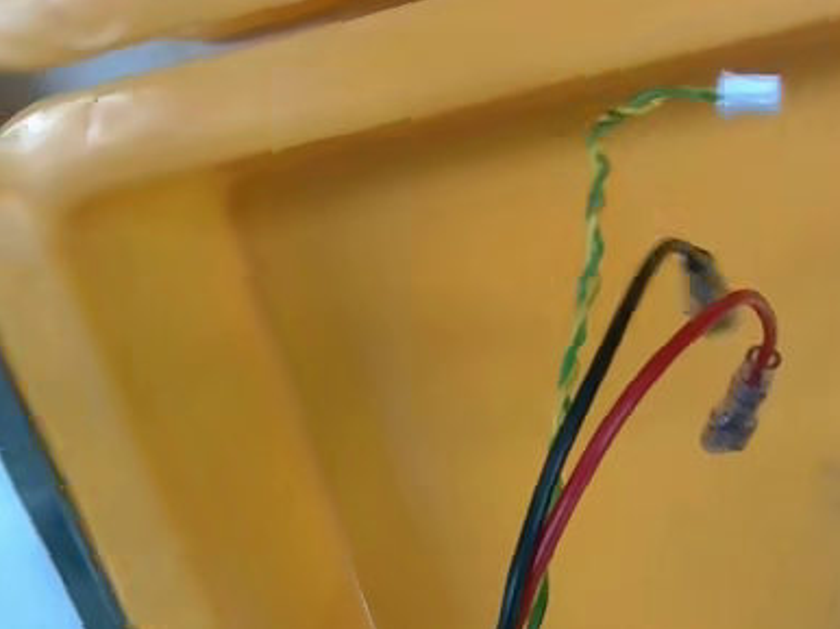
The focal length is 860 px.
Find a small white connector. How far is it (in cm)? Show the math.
Location: (734, 94)
Edges: (719, 94), (782, 94)
Size in pixels = 782 - 719 = 63 px
Actual size ~ 1.4 cm
Depth = focal length * actual size / size in pixels = 860 * 1.4 / 63 = 19.1 cm
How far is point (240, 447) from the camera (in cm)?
18.6
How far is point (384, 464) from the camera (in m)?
0.22
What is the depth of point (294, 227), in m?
0.20
